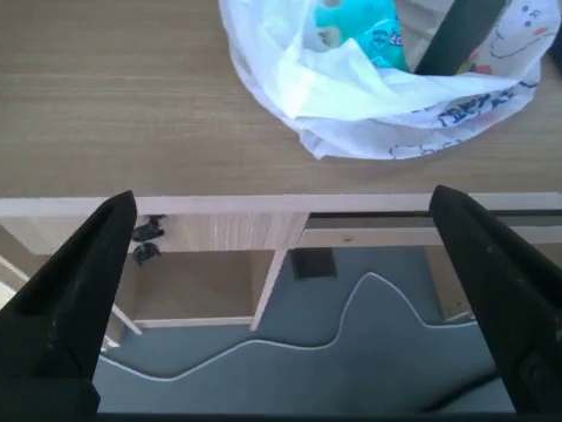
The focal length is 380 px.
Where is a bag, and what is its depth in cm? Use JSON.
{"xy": [364, 111], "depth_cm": 28.8}
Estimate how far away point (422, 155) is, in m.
0.33
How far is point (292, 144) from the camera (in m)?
0.33
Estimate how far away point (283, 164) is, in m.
0.32
